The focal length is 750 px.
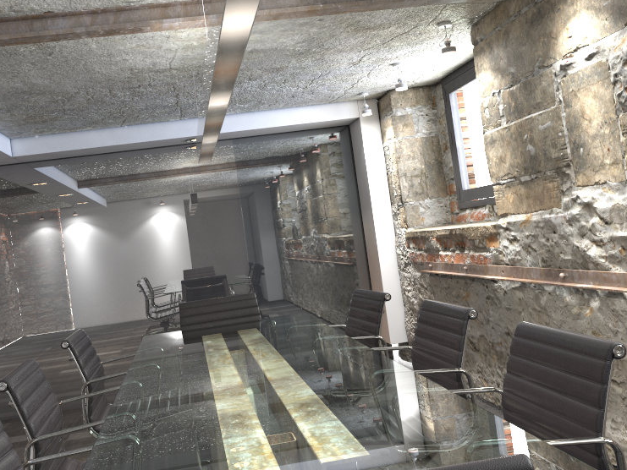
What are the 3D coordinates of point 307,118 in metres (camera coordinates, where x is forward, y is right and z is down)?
(5.90, -0.05, -0.92)

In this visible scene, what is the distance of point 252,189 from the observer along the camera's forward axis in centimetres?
620

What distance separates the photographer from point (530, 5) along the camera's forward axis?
3.39 meters

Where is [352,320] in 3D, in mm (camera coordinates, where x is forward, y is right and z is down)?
(3821, 195, 433)

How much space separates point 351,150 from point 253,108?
3.45ft

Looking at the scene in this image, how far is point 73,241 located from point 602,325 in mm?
4207

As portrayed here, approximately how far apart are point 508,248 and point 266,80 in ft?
6.10

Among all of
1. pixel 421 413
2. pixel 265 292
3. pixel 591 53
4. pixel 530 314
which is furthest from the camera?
pixel 265 292

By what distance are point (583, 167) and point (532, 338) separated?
4.53 feet

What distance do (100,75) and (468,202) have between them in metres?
2.73

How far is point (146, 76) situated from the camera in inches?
164

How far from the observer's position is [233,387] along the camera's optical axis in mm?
2353

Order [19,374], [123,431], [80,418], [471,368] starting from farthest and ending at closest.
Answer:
[80,418] → [471,368] → [19,374] → [123,431]

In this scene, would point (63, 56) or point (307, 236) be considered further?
point (307, 236)

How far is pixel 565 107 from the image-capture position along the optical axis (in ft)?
10.6

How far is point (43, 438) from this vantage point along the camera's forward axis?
2.23 meters

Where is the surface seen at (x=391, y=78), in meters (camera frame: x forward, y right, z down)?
(5.25, 0.54, -1.10)

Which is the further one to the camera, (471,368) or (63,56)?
(471,368)

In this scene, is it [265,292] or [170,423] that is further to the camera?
[265,292]

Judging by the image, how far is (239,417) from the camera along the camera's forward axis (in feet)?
6.41

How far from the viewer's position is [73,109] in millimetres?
4780

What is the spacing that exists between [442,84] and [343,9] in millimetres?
2600

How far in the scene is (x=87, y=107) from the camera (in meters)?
4.79
